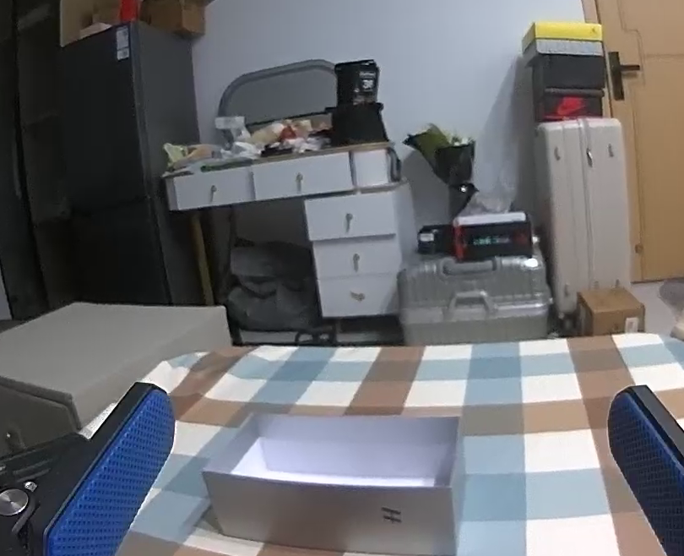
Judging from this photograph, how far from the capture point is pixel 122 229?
2.145 metres

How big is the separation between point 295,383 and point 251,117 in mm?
1876

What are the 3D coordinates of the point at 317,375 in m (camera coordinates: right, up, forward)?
(-0.033, -0.125, 0.661)

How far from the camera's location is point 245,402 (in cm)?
60.6

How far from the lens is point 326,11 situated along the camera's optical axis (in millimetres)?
2125

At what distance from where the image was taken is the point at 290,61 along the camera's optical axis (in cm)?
222.9

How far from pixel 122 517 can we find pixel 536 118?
2.083 metres

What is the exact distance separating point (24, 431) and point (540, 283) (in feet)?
4.554

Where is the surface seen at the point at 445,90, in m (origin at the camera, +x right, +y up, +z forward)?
(0.432, 0.792, 2.078)

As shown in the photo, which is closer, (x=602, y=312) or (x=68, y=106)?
(x=602, y=312)

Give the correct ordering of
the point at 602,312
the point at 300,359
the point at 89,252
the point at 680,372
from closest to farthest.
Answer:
1. the point at 680,372
2. the point at 300,359
3. the point at 602,312
4. the point at 89,252

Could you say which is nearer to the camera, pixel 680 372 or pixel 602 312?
pixel 680 372

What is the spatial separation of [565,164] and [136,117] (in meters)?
1.672

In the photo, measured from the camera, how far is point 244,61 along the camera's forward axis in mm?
2291

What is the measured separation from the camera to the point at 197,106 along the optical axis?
2.413m

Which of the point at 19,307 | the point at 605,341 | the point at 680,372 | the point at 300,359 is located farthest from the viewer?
the point at 19,307

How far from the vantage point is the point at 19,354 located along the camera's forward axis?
712 millimetres

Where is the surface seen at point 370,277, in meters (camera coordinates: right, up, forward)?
(0.104, 0.001, 1.916)

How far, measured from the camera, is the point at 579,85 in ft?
5.213

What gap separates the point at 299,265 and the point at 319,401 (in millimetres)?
1641

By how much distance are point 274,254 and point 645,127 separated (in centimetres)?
170.2

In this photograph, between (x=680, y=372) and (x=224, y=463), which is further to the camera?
(x=680, y=372)

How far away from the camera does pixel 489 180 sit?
6.986ft
